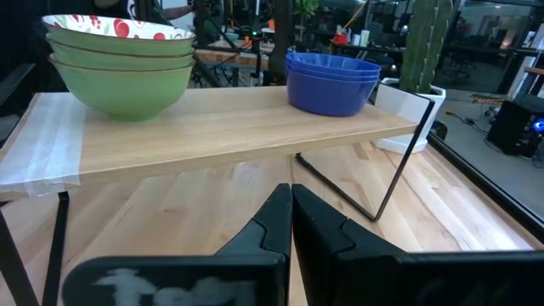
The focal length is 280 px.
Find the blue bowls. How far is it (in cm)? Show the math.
Location: (334, 84)
Endpoints: (286, 80), (372, 90)
Span in pixels = √((372 - 286)² + (90 - 80)²) = 87 px
Physical span ≈ 10.1 cm
Depth = focal length × physical span / span in pixels = 280 × 10.1 / 87 = 32.5 cm
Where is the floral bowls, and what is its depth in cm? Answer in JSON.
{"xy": [119, 69], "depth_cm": 21.4}
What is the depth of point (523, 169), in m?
2.553
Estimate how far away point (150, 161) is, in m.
0.198
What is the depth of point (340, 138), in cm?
28.0
